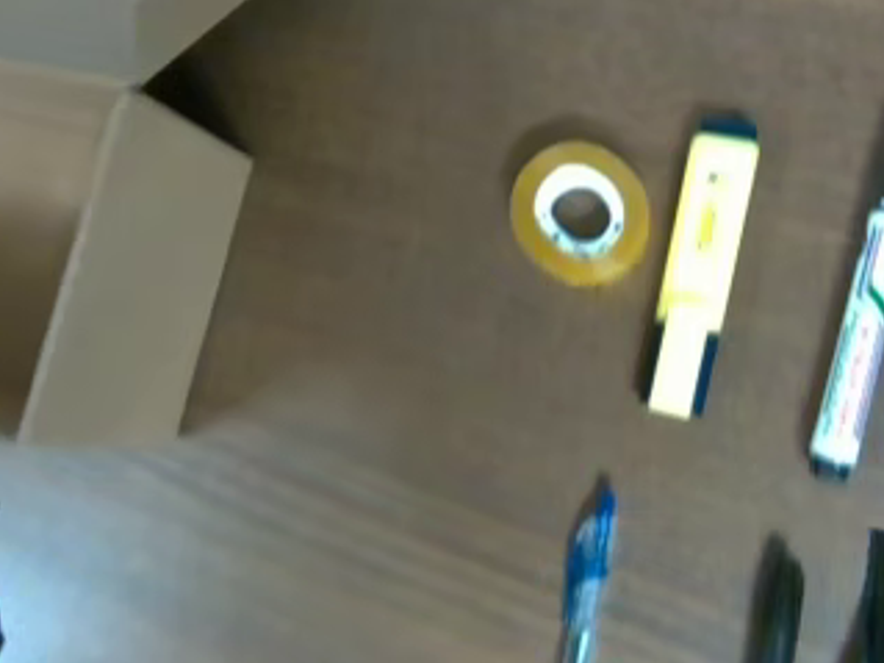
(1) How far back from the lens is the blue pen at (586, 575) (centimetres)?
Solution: ~34.8 cm
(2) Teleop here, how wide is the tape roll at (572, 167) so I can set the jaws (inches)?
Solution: ~2.1 in
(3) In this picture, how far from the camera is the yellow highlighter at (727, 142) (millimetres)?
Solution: ~351 mm
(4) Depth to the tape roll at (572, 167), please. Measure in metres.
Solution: ~0.363 m
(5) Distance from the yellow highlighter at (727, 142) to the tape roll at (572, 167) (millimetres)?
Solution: ~61 mm
